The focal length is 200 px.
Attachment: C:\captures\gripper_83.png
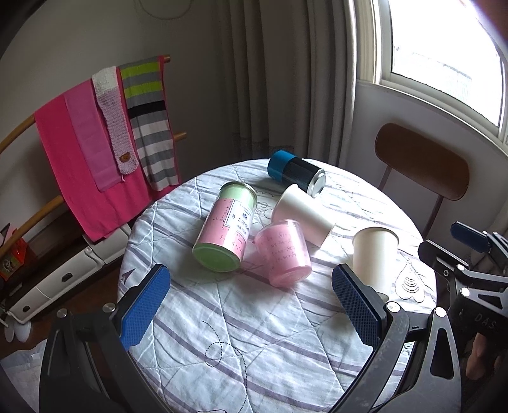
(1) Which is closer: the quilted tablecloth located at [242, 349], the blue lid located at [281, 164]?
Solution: The quilted tablecloth is closest.
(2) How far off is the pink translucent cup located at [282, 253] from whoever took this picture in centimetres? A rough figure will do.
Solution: It's roughly 23 cm from the lens.
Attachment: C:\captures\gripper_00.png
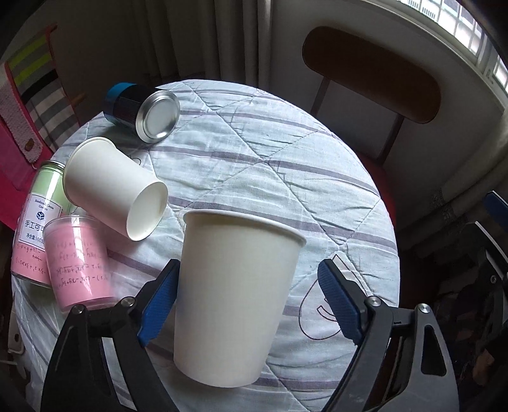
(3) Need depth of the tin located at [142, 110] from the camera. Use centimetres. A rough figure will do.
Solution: Maybe 16 cm.
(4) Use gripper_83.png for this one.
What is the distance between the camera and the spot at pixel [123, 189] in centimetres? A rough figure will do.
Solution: About 87 cm.
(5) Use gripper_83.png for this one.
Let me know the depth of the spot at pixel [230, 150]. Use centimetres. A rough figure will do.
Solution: Roughly 153 cm from the viewpoint.
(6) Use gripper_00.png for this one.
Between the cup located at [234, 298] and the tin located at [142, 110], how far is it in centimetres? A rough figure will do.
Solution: It comes to 19 cm.
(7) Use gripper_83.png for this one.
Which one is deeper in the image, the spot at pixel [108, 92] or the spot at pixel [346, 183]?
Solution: That would be the spot at pixel [108, 92].
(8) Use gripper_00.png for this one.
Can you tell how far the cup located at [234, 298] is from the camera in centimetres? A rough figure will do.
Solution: It's 8 cm away.
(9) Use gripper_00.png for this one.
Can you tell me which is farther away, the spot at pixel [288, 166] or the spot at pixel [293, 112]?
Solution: The spot at pixel [293, 112], by depth.
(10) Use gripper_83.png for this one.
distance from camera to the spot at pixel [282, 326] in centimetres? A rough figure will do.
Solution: Depth: 20 cm.
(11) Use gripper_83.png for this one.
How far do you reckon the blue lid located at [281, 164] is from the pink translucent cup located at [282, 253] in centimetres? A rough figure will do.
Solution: 22 cm
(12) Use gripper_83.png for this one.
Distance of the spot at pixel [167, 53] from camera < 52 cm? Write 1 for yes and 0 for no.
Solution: 0
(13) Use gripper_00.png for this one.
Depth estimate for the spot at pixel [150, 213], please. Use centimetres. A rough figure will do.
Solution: Somewhere near 15 cm.
